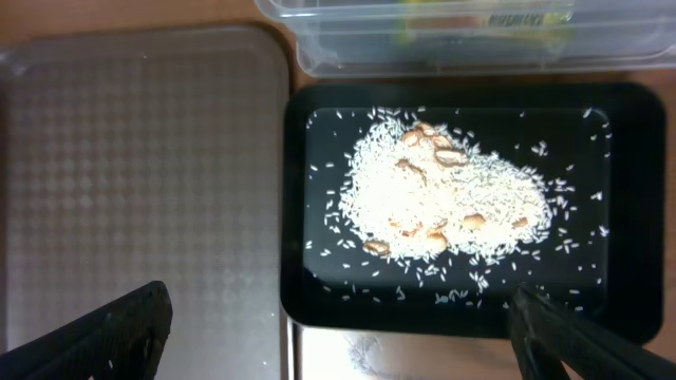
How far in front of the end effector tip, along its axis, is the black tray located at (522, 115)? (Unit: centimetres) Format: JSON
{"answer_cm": 20.7}
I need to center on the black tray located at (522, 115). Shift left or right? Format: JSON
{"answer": "right"}
